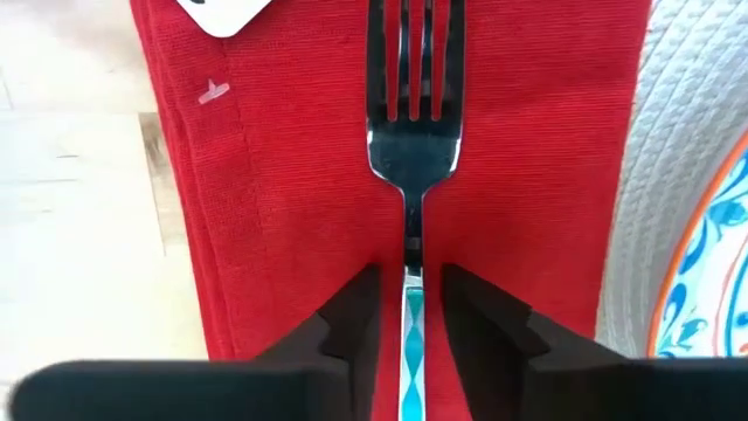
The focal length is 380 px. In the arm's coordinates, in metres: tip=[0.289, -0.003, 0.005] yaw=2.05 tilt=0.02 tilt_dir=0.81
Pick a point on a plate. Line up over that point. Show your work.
Plate: pixel (699, 316)
Going straight down, the gripper lands at: (411, 280)
Offset right in the picture: about 0.081 m
Offset up in the picture: about -0.007 m
Picture right, in the arm's axes = (cos(yaw), sin(yaw)) = (cos(2.05), sin(2.05)) = (-0.461, 0.887)
Picture up, in the arm's axes = (-sin(yaw), cos(yaw)) = (-0.887, -0.461)
Move = offset right * picture right + offset up * picture up = 0.081 * (-0.461, 0.887) + (-0.007) * (-0.887, -0.461) = (-0.031, 0.075) m
New position = tip + move = (0.289, -0.003) + (-0.031, 0.075) = (0.258, 0.072) m
Length of the move = sqrt((-0.031)^2 + 0.075^2) = 0.081 m
Lined up to begin with (within 0.02 m)? 0.081 >= 0.02, so no
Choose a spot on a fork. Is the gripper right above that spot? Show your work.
Fork: pixel (414, 144)
Going straight down, the gripper lands at: (411, 280)
Offset right in the picture: about -0.001 m
Offset up in the picture: about 0.040 m
Picture right, in the arm's axes = (cos(yaw), sin(yaw)) = (cos(2.05), sin(2.05)) = (-0.461, 0.887)
Picture up, in the arm's axes = (-sin(yaw), cos(yaw)) = (-0.887, -0.461)
Move = offset right * picture right + offset up * picture up = -0.001 * (-0.461, 0.887) + 0.040 * (-0.887, -0.461) = (-0.035, -0.019) m
New position = tip + move = (0.289, -0.003) + (-0.035, -0.019) = (0.254, -0.022) m
Length of the move = sqrt((-0.035)^2 + (-0.019)^2) = 0.040 m
Lined up (within 0.02 m)? 0.040 >= 0.02, so no
